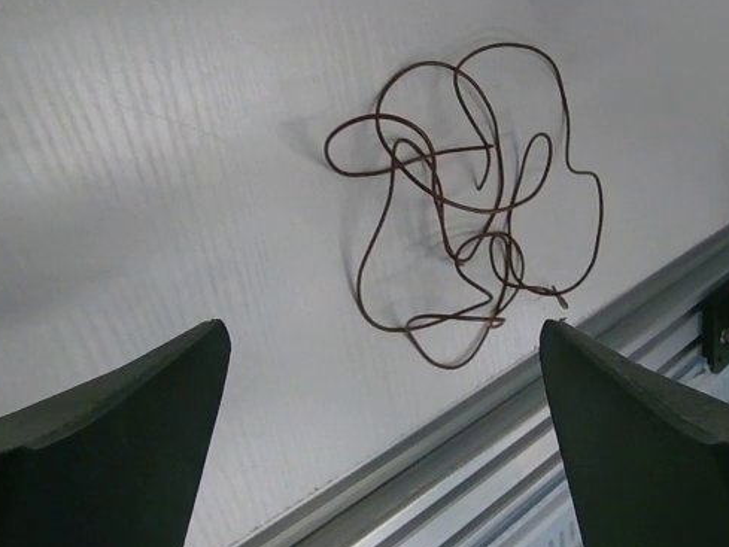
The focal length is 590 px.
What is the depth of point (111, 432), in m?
0.088
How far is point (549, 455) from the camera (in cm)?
37.5
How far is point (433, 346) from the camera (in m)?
0.294
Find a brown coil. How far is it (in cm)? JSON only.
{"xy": [506, 252], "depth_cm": 31.2}
